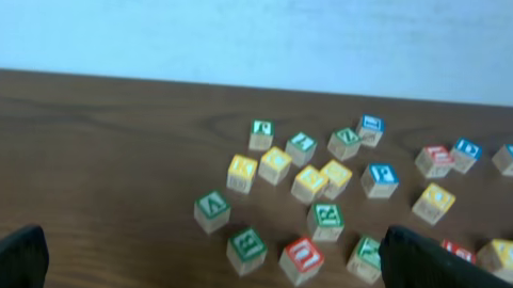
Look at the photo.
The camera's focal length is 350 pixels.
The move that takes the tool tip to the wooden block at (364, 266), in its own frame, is 15.5 cm right, 21.1 cm down and 17.9 cm forward.
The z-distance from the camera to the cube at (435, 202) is 40.1 cm.
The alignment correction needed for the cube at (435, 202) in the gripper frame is 26.1 cm right and 18.7 cm down.
